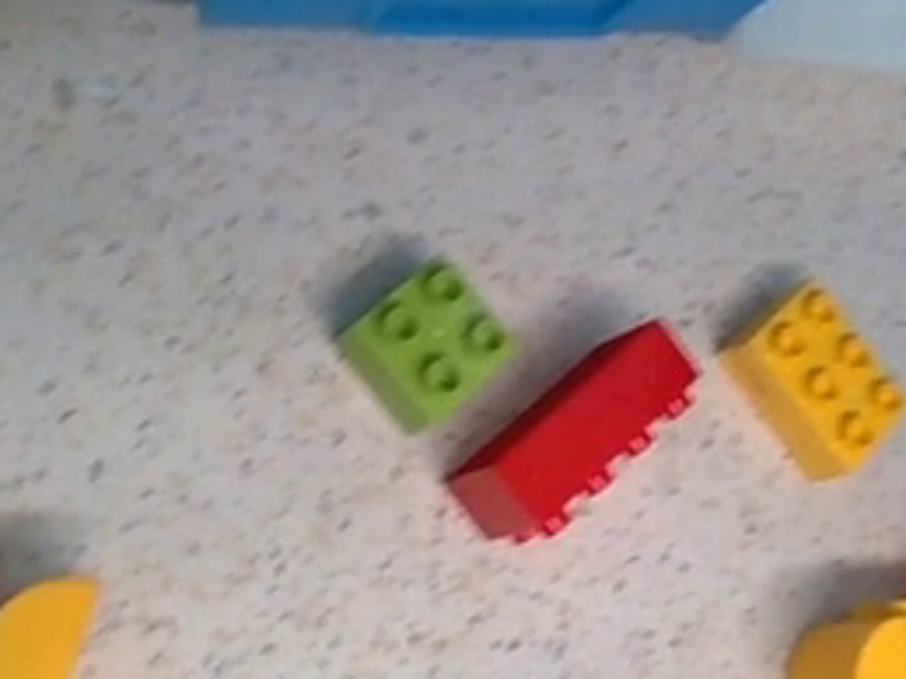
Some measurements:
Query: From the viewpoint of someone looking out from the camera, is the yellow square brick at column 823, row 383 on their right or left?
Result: Right
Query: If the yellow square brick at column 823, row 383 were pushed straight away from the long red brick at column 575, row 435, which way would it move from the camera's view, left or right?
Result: Right
